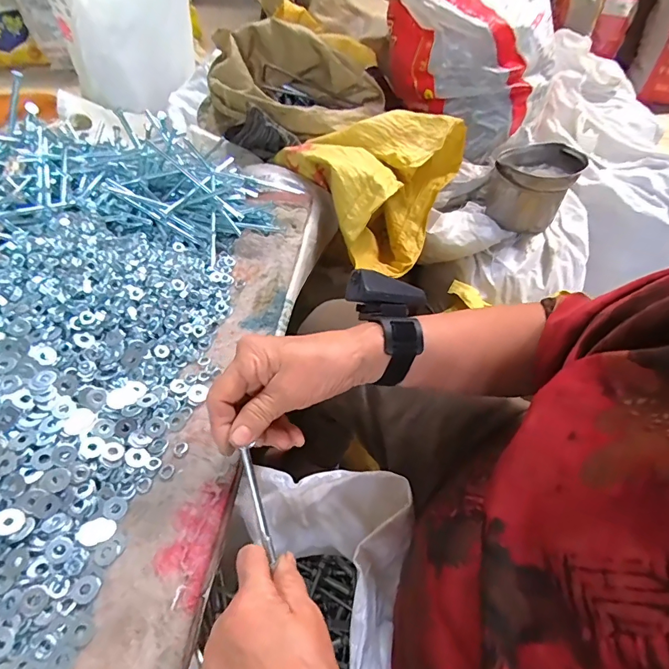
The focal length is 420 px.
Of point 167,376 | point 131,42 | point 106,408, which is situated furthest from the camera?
point 131,42

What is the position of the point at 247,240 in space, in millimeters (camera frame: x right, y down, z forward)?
(-111, -120, 538)

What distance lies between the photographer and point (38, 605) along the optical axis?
31.1 cm

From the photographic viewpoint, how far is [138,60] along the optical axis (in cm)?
106.3

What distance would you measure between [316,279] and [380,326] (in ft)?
1.540

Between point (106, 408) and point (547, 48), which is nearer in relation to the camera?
point (106, 408)

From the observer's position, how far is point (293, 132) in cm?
70.3

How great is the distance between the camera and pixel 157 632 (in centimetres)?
30.2

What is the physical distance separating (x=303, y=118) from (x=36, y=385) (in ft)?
1.827

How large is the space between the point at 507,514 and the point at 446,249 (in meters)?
0.579

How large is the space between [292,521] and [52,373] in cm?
26.9

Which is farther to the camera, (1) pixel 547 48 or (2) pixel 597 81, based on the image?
(2) pixel 597 81

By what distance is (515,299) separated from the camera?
0.753m

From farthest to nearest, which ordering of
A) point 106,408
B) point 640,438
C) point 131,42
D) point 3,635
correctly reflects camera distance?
point 131,42 → point 106,408 → point 3,635 → point 640,438

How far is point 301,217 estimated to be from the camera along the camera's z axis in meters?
0.581

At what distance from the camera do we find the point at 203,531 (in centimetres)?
34.0

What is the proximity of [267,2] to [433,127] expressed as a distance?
55.0cm

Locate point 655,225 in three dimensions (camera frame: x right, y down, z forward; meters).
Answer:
(0.703, -0.238, 0.916)

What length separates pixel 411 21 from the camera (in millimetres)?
708

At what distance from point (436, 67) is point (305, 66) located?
24.5cm

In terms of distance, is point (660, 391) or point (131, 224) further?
point (131, 224)

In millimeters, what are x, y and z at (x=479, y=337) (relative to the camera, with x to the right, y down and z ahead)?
(124, 3, 358)

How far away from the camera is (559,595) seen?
215 mm
